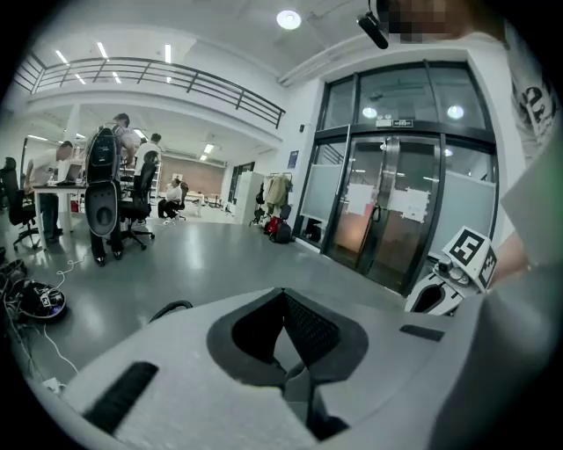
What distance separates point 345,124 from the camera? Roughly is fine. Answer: approx. 2.4 m
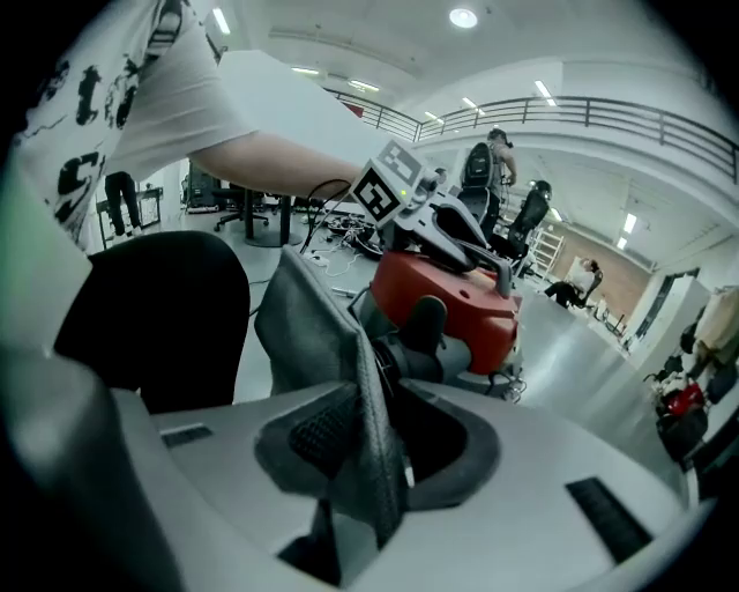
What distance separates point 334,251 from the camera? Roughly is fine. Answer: approx. 1.5 m
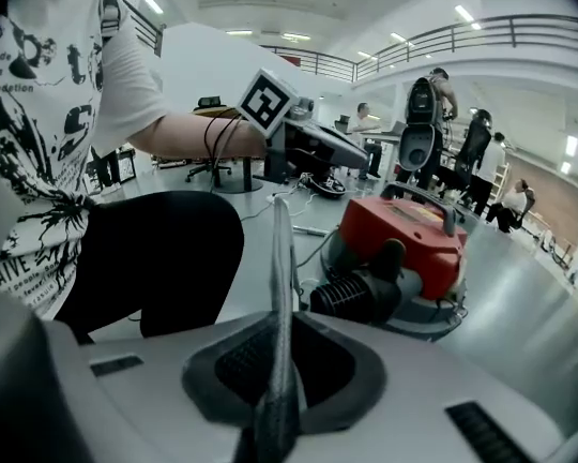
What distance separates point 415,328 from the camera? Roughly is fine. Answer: approx. 0.2 m
